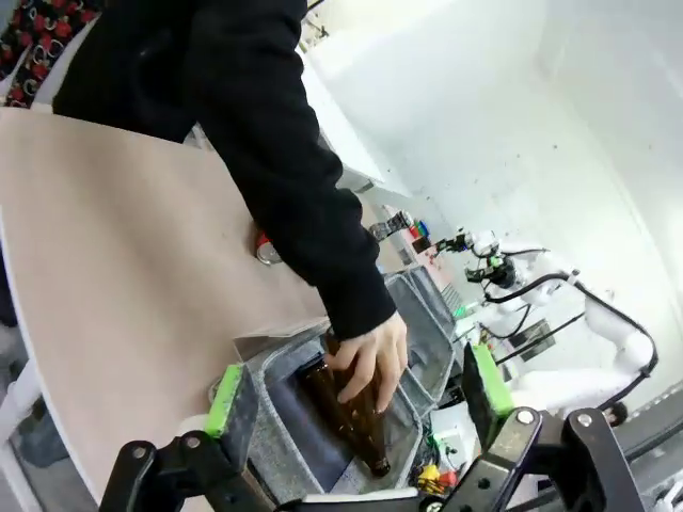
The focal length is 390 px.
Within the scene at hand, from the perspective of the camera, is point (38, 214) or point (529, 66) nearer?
point (38, 214)

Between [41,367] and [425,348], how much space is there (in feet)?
2.56

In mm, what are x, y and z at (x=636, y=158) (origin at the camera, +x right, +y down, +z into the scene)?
(2367, -831, 2383)

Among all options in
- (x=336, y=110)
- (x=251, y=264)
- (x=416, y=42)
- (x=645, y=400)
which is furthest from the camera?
(x=645, y=400)

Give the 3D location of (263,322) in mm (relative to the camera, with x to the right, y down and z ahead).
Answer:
(-106, 82, 512)

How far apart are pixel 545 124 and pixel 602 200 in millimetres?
873

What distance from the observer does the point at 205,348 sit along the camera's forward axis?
398 mm

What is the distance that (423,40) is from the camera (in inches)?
91.95

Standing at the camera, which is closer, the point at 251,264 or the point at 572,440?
the point at 572,440

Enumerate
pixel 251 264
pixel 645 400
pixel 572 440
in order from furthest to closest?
1. pixel 645 400
2. pixel 251 264
3. pixel 572 440

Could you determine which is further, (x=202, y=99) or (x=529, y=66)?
(x=529, y=66)

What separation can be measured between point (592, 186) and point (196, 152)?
350.1 cm

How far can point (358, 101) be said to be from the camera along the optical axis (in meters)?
3.02

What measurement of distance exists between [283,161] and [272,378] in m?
0.27

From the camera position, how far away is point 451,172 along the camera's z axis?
3.58 metres

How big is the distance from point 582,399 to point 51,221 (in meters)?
1.18

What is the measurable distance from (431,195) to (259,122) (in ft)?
11.61

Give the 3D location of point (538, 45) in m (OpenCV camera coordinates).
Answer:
(1.720, -1.893, 2.701)

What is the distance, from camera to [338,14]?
7.438 ft

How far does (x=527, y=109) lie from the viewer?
10.358 feet

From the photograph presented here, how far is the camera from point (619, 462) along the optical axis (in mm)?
69

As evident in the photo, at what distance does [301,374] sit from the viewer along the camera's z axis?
0.52 m

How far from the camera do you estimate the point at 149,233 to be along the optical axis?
411 mm
